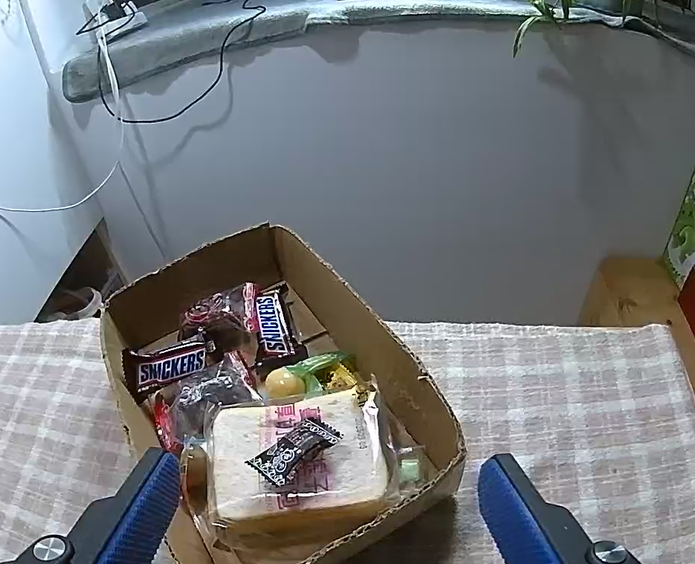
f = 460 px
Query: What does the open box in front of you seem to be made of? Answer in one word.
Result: Cardboard
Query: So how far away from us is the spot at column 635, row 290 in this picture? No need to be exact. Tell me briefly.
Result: Roughly 721 millimetres.
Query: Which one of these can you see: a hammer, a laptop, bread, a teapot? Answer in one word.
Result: Bread
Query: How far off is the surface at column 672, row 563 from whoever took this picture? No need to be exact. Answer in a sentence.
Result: The surface at column 672, row 563 sits about 198 millimetres away.
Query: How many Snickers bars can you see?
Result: Two Snickers bars
